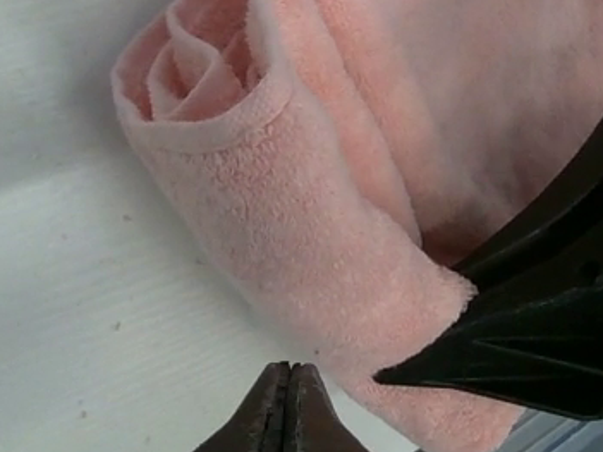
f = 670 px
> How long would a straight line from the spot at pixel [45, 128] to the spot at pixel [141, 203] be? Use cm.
About 3.9 centimetres
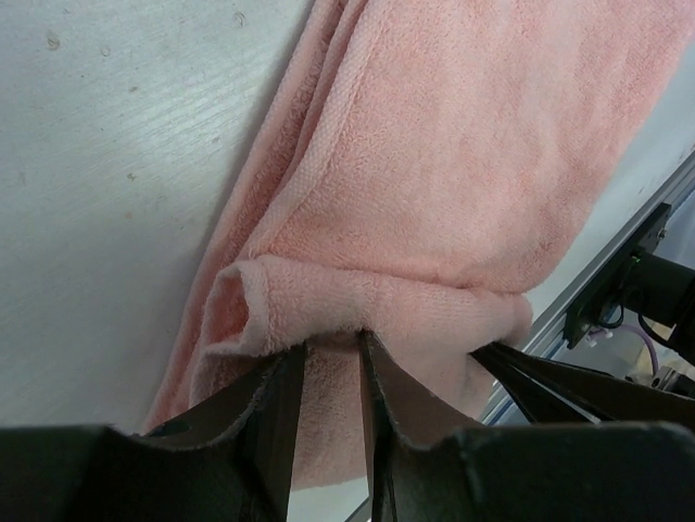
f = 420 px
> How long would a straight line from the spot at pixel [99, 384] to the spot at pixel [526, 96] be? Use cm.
About 17.8 centimetres
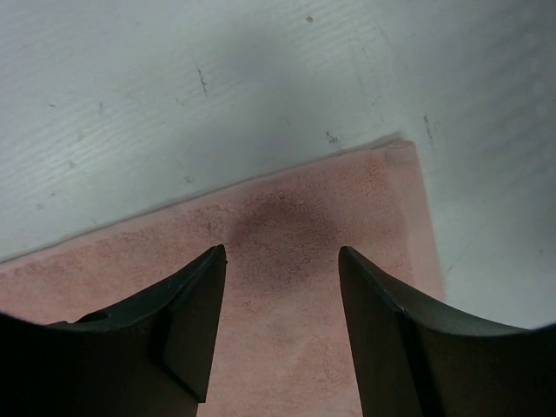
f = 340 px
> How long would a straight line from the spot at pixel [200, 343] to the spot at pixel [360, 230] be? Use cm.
About 9.6 centimetres
